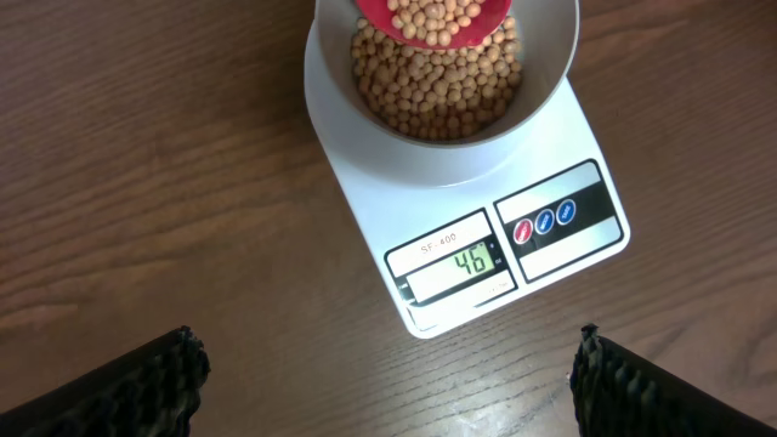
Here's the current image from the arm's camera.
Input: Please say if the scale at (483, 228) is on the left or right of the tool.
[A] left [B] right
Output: B
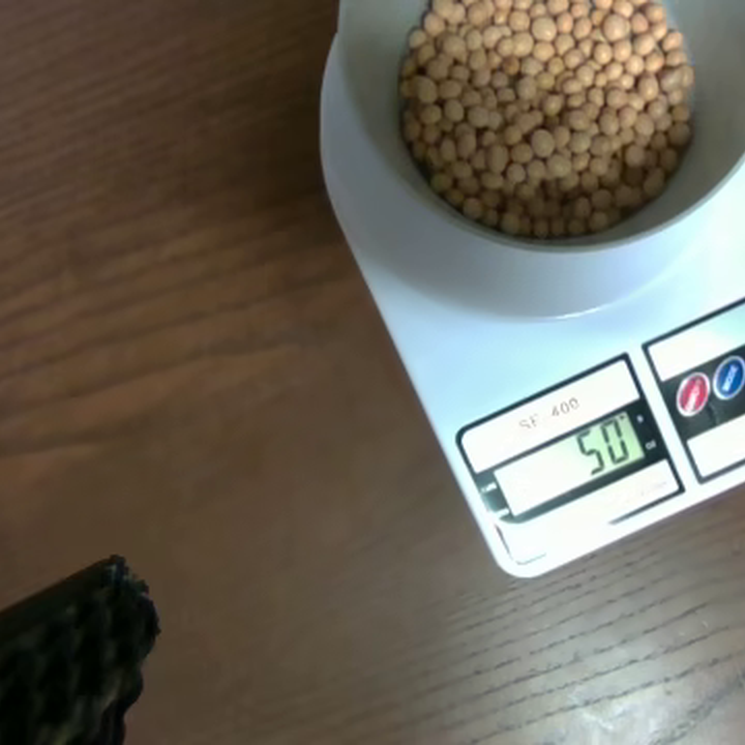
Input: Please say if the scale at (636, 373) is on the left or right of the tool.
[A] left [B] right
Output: B
